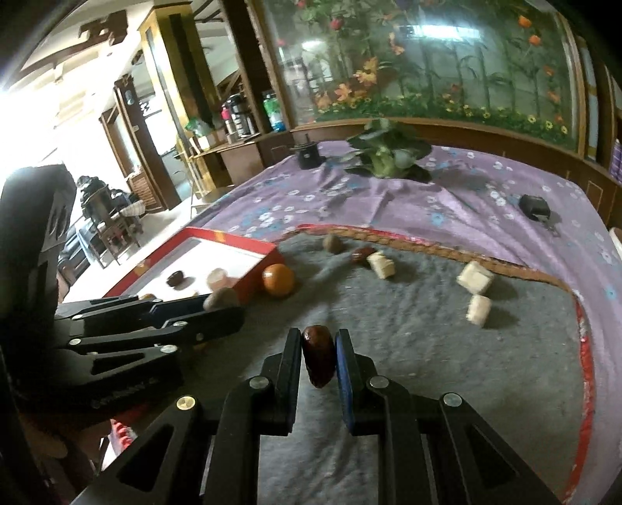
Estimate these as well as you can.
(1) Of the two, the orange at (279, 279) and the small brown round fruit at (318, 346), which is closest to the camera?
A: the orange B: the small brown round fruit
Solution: B
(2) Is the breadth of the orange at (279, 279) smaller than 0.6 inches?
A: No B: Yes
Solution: A
